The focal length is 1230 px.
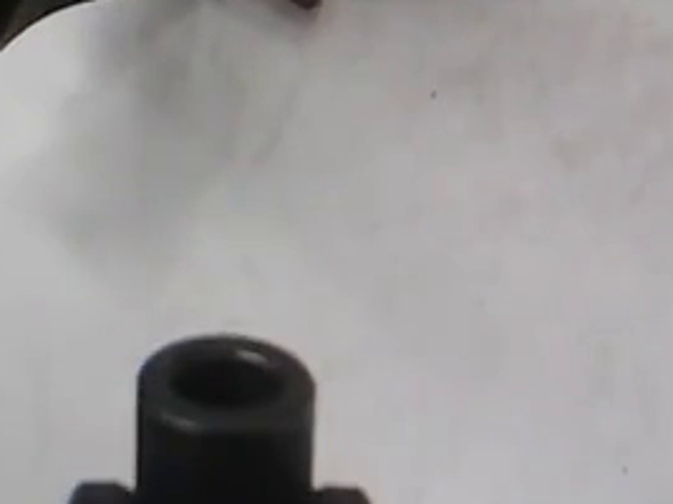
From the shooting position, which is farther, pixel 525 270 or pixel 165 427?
pixel 525 270

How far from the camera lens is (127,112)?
37.7 cm

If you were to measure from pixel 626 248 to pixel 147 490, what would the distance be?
22.1 cm

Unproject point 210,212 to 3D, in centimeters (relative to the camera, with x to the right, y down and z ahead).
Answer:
(-3.7, -1.1, 36.0)

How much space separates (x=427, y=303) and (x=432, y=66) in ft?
0.208

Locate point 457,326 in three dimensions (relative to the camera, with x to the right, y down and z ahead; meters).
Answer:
(0.031, 0.019, 0.323)

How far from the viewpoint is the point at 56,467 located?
37.8 cm

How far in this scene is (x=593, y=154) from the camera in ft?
1.030

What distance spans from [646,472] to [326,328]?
9.0cm

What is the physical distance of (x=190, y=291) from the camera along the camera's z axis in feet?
1.184

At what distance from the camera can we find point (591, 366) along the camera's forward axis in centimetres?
30.6

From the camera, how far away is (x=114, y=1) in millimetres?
384

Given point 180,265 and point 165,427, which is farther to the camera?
point 180,265

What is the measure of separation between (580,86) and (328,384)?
102mm

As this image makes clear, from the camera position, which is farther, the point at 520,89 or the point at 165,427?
the point at 520,89

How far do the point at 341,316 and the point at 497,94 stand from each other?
72 millimetres

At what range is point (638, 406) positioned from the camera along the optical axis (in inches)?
11.78

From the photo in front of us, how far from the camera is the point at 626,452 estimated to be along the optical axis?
11.78 inches

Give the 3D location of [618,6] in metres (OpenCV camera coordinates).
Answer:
(0.070, -0.062, 0.317)

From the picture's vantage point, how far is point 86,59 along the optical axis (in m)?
0.385

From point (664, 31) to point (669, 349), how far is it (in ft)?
0.255
